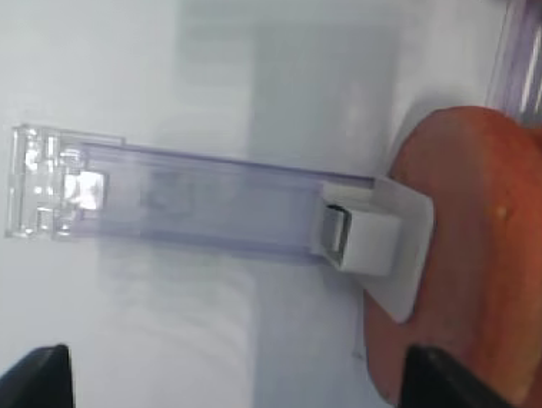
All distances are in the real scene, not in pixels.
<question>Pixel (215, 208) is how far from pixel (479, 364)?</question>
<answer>Straight line: 11.3 cm.</answer>
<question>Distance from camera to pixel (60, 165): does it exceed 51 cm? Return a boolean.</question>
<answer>False</answer>
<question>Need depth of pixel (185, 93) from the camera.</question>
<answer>Its depth is about 24.2 cm.</answer>
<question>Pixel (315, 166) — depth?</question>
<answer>I'd say 25.3 cm.</answer>
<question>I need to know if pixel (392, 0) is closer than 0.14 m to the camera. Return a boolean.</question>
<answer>False</answer>
